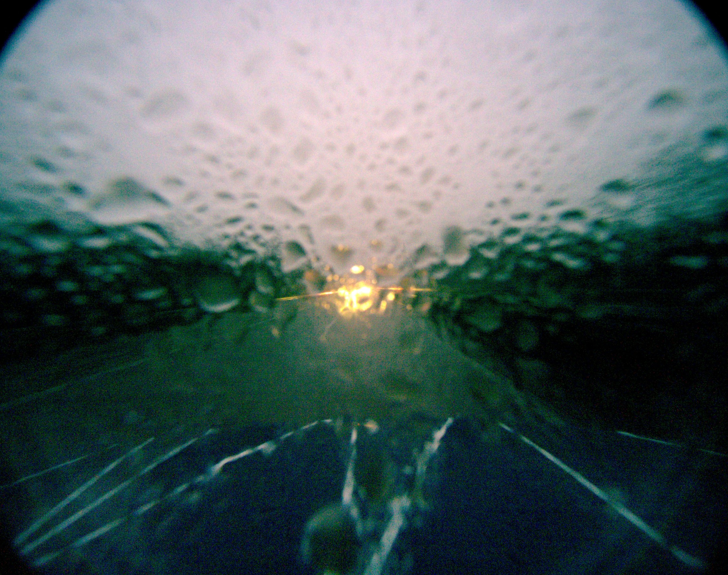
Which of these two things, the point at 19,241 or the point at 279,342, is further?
the point at 19,241

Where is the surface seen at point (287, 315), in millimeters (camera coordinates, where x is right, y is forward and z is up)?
(-5174, 16984, -1662)

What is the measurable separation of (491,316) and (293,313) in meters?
14.1

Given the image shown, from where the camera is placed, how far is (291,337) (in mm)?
9076

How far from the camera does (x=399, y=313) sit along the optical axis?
50.0ft

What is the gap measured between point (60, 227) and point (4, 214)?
15180 mm

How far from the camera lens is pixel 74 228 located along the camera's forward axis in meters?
22.8

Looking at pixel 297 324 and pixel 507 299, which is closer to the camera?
pixel 507 299

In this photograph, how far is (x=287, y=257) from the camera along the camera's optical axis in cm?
6188

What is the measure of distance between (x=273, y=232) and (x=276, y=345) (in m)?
56.4

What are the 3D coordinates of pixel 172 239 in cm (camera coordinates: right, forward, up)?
(-4473, 5929, 1173)

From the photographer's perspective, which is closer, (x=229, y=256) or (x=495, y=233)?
(x=229, y=256)

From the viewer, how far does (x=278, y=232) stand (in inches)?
2342

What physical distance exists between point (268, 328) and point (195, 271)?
4412 centimetres

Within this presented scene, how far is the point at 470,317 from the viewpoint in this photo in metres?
10.5

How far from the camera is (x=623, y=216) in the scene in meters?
35.1

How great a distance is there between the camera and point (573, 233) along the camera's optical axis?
46792 millimetres

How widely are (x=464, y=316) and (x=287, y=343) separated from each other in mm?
7801

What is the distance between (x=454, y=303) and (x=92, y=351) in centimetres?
1291

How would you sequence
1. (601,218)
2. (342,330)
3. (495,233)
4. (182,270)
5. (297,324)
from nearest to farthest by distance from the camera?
(342,330) → (297,324) → (601,218) → (182,270) → (495,233)

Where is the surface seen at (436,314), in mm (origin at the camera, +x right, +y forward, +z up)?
(3455, 12427, -1144)

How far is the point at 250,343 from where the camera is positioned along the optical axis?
828 cm

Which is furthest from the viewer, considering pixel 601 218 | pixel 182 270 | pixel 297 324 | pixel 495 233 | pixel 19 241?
pixel 495 233
